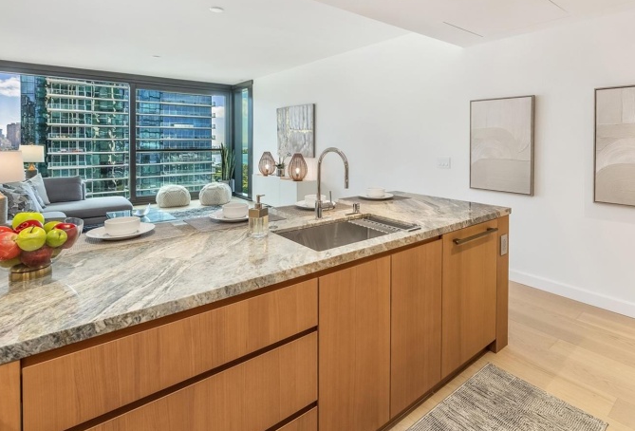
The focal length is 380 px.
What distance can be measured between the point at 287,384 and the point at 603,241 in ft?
9.60

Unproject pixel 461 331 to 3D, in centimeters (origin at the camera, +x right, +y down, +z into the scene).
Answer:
(79, 63, 208)

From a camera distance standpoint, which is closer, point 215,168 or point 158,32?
point 158,32

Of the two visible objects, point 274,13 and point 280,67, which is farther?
point 280,67

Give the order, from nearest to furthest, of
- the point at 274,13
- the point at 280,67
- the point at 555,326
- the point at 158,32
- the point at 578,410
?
the point at 578,410
the point at 555,326
the point at 274,13
the point at 158,32
the point at 280,67

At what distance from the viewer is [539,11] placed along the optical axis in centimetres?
265

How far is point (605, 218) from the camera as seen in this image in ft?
9.60

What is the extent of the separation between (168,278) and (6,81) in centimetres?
719

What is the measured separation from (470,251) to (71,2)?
3951 mm

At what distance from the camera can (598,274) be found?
3.02 metres

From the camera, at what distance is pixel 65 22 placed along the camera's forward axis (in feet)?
13.3

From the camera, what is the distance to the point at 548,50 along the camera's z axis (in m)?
3.08

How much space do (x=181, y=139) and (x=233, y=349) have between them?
24.5 ft

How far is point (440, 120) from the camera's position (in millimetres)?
3978

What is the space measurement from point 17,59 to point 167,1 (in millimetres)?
4171

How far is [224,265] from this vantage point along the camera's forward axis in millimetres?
1320

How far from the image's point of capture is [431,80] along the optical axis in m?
4.01

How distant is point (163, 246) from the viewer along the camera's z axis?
155cm

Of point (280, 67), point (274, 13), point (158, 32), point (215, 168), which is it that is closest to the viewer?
point (274, 13)

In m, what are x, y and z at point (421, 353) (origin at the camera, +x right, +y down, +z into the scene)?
(0.51, 0.66, 1.84)

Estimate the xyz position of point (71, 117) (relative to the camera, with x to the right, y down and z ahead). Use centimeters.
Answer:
(-430, -174, 690)

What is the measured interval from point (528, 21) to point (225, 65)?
4534mm

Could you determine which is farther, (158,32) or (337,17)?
(158,32)
